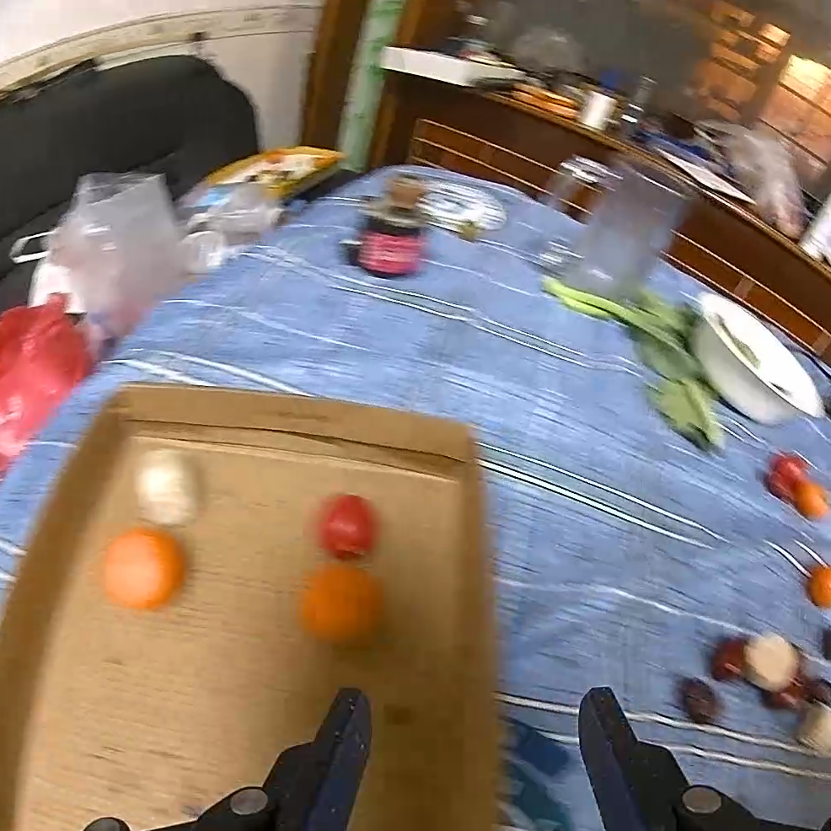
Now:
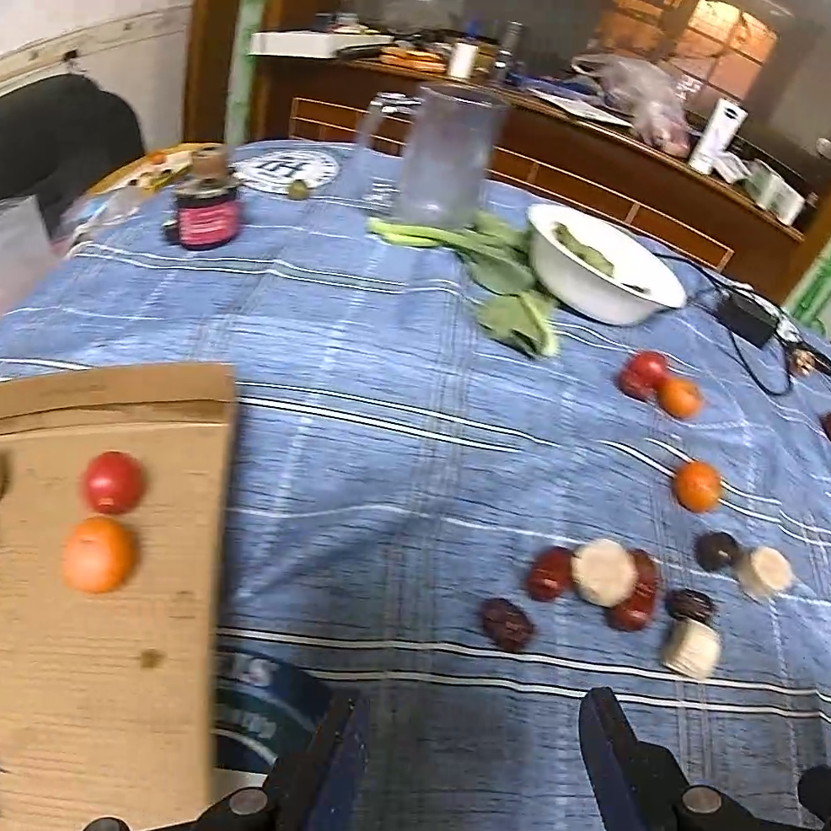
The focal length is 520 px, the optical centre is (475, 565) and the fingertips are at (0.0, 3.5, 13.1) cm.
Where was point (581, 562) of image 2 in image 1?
[753, 651]
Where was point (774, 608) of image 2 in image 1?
out of view
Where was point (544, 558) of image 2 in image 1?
[725, 645]
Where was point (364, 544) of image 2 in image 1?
[591, 621]
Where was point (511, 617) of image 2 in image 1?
[704, 695]
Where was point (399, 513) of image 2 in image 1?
[618, 595]
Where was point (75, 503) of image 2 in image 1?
[302, 541]
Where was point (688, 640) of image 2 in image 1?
[818, 720]
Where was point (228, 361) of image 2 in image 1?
[453, 416]
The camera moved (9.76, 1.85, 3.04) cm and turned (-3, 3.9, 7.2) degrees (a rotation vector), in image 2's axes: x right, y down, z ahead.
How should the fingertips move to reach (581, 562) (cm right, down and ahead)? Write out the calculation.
In image 1: (753, 651)
Lens distortion: too large to triangulate
Depth ≈ 24.9 cm
Right of the camera = (x - centre x) × depth / focal length = (581 - 475) × 24.9 / 520 = 5.1 cm
Down from the camera = (y - centre y) × depth / focal length = (562 - 565) × 24.9 / 520 = -0.1 cm
Offset = (right, down, depth) - fingertips = (5.1, -0.1, 24.9) - (0.0, 3.5, 13.1) = (5.1, -3.6, 11.8) cm
Would closing now pinch that exact spot? no
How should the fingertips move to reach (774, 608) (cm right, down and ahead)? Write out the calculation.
In image 1: out of view, so can't triangulate
Depth ≈ 30.2 cm
Right of the camera ≈ 19.8 cm
Down from the camera ≈ 2.8 cm
Offset = (right, down, depth) - fingertips = (19.8, 2.8, 30.2) - (0.0, 3.5, 13.1) = (19.8, -0.7, 17.1) cm
Would closing now pinch that exact spot? no
